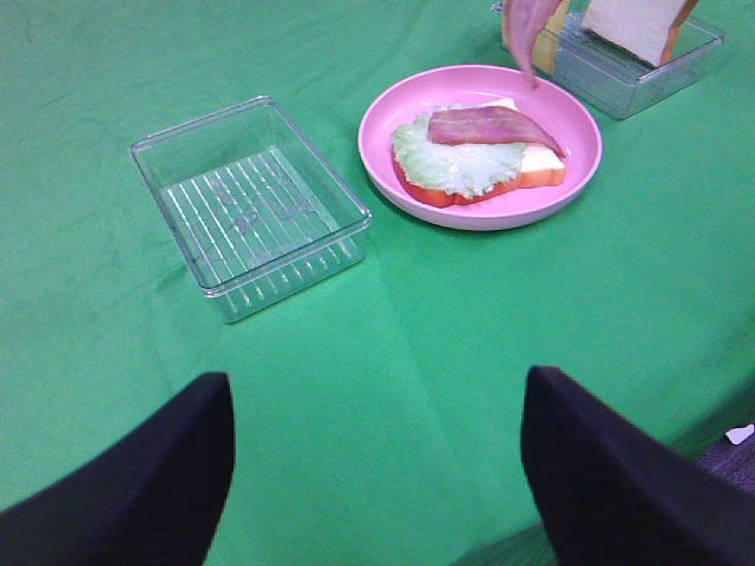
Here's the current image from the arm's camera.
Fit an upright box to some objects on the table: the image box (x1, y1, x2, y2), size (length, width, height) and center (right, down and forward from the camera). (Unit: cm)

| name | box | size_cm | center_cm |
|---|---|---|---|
| clear plastic tray | [131, 97, 372, 323] | [19.2, 13.3, 5.1] | [-10.4, -6.9, 47.8] |

